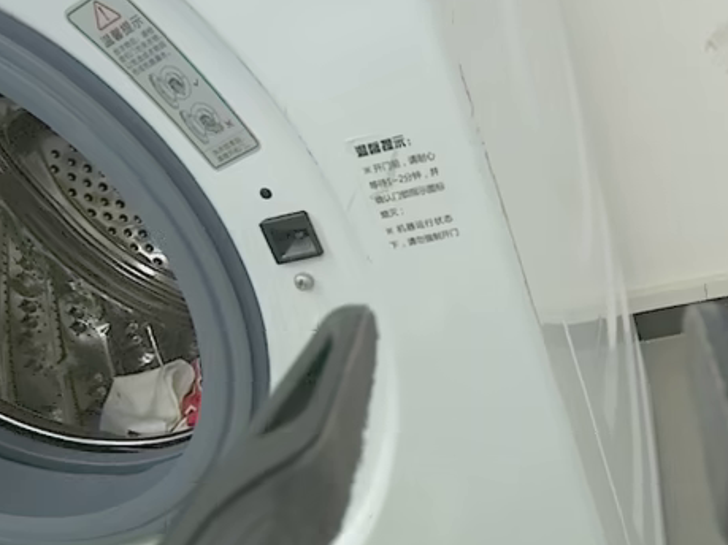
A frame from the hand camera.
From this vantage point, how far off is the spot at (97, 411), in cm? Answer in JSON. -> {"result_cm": 68.7}
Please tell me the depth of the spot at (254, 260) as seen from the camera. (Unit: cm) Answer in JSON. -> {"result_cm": 37.7}
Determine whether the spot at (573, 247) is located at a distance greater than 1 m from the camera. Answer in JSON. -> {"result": false}
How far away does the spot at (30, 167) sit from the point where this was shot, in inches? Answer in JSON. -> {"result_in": 34.3}
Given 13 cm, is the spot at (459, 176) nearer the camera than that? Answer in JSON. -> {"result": false}
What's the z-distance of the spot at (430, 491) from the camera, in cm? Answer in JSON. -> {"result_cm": 39.4}
